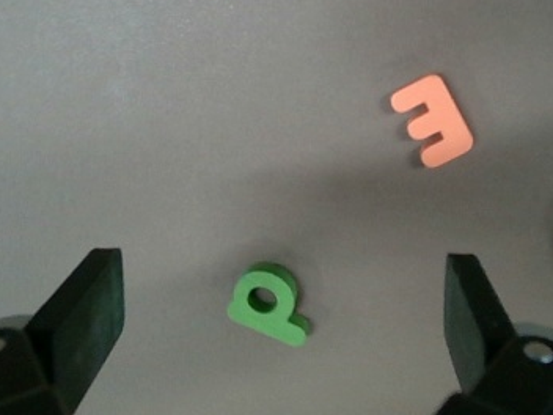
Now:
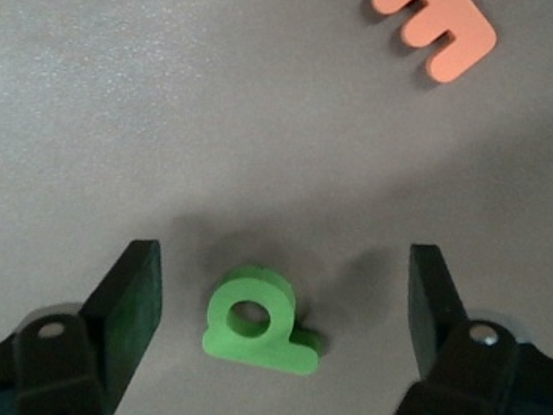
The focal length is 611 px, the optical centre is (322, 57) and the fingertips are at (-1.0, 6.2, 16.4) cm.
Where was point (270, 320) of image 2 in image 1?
[276, 303]
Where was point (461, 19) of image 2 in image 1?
[449, 126]
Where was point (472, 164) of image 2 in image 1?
[441, 225]
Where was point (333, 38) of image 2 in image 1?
[358, 118]
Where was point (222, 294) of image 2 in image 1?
[246, 279]
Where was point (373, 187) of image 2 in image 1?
[367, 227]
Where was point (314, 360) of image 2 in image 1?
[303, 337]
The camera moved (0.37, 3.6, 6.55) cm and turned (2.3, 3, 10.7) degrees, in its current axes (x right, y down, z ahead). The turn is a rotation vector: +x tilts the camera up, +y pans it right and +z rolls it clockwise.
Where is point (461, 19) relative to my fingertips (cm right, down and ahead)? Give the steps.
In image 1: (449, 126)
Lens distortion: small
Without the rotation = (449, 126) rotated by (-2.3, -3, -10.7) degrees = (429, 128)
Disparity in y = 128 - 19 = 109 px
Pixels from centre = 128 - 57 = 71 px
Depth = (focal length * move down - pixels from centre * move ahead) / disparity = (611 * 3.6 - 71 * 6.55) / 109 = (2199.6 - 465.05) / 109 = 1734.55 / 109 = 15.9 cm
Right of the camera = (x - centre x) * depth / focal length = (461 - 322) * 15.9 / 611 = 3.6 cm
Down from the camera = (y - centre y) * depth / focal length = (19 - 57) * 15.9 / 611 = -1.0 cm
Offset = (right, down, depth) - fingertips = (3.6, -1.0, 15.9) - (-1.0, 6.2, 16.4) = (4.6, -7.2, -0.5) cm
Between the fingers? no
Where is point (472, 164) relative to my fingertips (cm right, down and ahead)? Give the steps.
In image 1: (441, 225)
Lens distortion: small
Without the rotation = (441, 225) rotated by (-2.3, -3, -10.7) degrees = (441, 227)
Disparity in y = 227 - 164 = 63 px
Pixels from centre = 227 - 57 = 170 px
Depth = (focal length * move down - pixels from centre * move ahead) / disparity = (611 * 3.6 - 170 * 6.55) / 63 = (2199.6 - 1113.5) / 63 = 1086.1 / 63 = 17.2 cm
Right of the camera = (x - centre x) * depth / focal length = (472 - 322) * 17.2 / 611 = 4.2 cm
Down from the camera = (y - centre y) * depth / focal length = (164 - 57) * 17.2 / 611 = 3.0 cm
Offset = (right, down, depth) - fingertips = (4.2, 3.0, 17.2) - (-1.0, 6.2, 16.4) = (5.2, -3.2, 0.8) cm
Between the fingers? no
